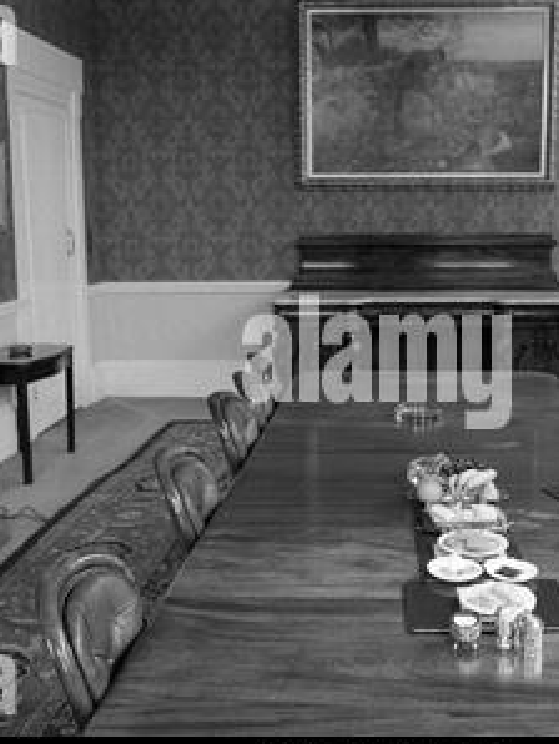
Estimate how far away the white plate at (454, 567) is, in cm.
215.4
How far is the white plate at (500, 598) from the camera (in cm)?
196.7
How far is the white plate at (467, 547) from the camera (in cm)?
230.9
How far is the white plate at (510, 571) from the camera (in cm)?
215.4
